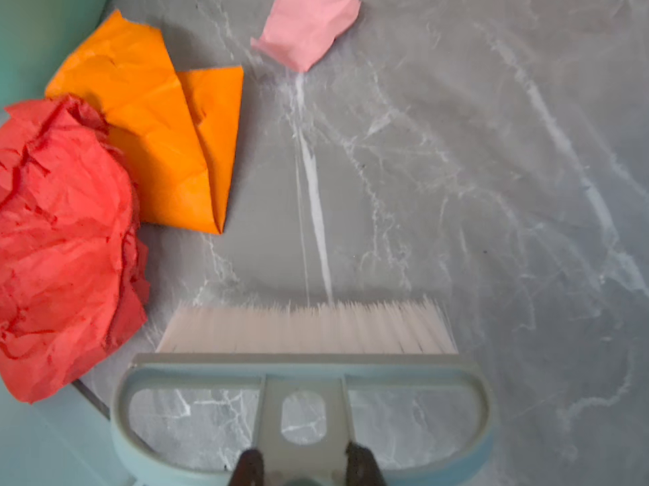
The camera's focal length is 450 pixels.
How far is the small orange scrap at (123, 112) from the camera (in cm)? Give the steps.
Real size ≈ 10.2 cm
Edges: (51, 80), (234, 163)
Apparent size = √((234 - 51)² + (163 - 80)²) = 201 px
Depth = focal length · real size / apparent size = 450 · 10.2 / 201 = 22.8 cm
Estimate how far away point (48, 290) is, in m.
0.188
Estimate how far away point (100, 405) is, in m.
0.196
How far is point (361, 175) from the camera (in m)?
0.221
